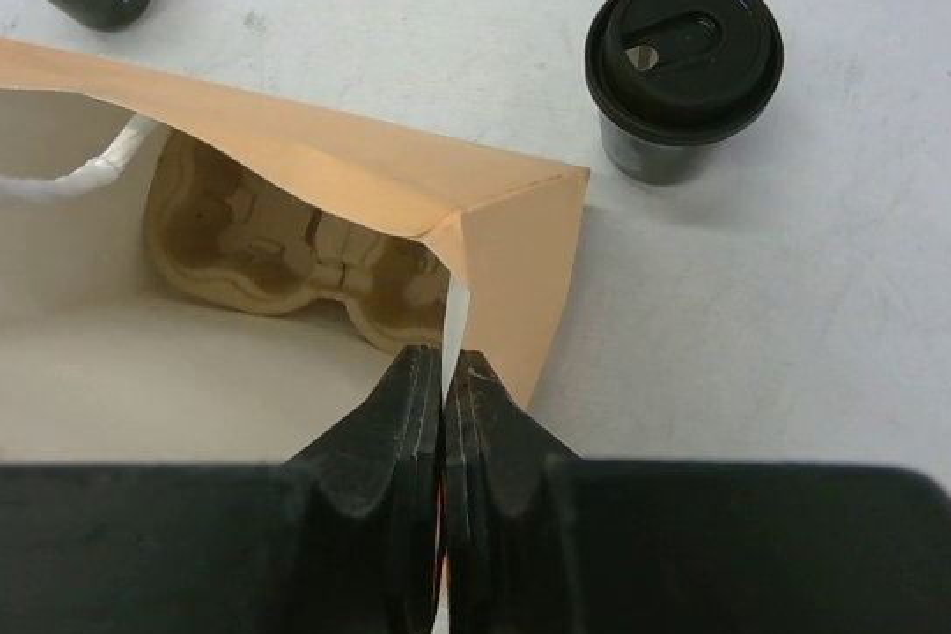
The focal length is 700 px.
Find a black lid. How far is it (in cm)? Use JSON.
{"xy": [701, 34], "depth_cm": 31.0}
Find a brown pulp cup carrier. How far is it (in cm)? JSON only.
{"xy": [235, 242], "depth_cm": 35.9}
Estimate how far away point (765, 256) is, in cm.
37.7
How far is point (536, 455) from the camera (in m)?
0.087
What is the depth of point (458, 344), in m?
0.142
